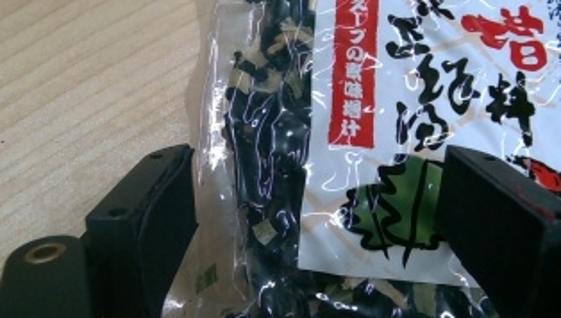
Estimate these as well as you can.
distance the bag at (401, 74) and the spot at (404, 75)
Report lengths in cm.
about 0.1 centimetres

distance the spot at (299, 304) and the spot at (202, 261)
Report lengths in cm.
about 2.5 centimetres

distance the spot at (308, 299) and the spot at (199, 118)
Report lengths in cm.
about 6.6 centimetres

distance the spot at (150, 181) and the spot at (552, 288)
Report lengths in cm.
about 7.3 centimetres

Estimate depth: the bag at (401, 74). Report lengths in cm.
about 11.2 centimetres

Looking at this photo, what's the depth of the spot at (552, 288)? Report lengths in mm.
about 64 millimetres

